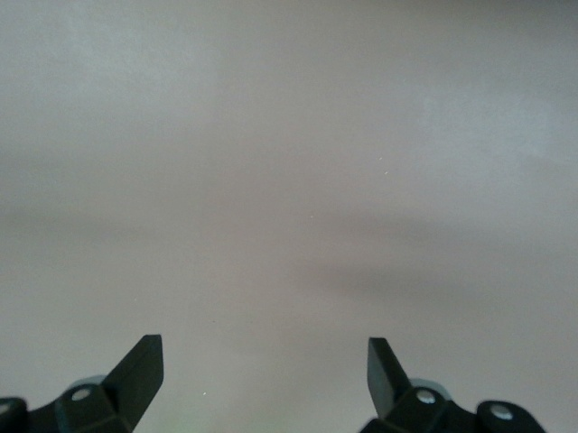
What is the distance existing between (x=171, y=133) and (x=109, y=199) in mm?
137

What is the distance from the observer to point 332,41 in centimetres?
47.1

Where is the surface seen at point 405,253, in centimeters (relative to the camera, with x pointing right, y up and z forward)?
(18.0, -5.7, 55.2)

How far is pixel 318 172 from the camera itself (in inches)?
20.30

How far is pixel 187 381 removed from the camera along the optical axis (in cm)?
59.6

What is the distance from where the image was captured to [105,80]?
0.47m

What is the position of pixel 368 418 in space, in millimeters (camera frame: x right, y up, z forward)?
(138, -361, 625)

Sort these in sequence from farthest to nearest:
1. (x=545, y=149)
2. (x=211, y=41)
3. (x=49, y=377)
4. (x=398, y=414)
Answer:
(x=49, y=377) → (x=545, y=149) → (x=211, y=41) → (x=398, y=414)

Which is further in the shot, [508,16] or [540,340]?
[540,340]

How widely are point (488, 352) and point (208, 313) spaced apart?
0.48 metres

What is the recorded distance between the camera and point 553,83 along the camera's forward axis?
493mm

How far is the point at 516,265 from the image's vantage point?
1.838ft

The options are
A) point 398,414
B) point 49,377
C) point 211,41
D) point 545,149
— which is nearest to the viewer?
point 398,414

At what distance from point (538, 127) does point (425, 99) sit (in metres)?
0.18

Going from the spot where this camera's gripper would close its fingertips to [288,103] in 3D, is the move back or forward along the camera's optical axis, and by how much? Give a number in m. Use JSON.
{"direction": "forward", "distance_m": 0.326}

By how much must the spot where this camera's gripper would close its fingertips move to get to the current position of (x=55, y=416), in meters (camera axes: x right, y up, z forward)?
(-0.057, 0.002, -0.064)

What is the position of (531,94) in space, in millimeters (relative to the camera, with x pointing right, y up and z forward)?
(344, 178, 496)

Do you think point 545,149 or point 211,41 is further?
point 545,149

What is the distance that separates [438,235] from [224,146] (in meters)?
0.35

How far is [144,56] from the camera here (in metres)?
0.47

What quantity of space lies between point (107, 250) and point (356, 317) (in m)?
0.41

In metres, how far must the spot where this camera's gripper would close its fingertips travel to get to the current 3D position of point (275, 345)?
0.45

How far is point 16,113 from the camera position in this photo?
480 mm

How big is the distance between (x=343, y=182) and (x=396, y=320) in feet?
0.82

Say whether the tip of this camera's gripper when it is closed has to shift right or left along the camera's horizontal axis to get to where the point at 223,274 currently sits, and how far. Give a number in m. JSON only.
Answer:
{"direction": "left", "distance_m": 0.096}

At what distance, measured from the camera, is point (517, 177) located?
1.723ft

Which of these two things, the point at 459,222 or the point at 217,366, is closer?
the point at 459,222
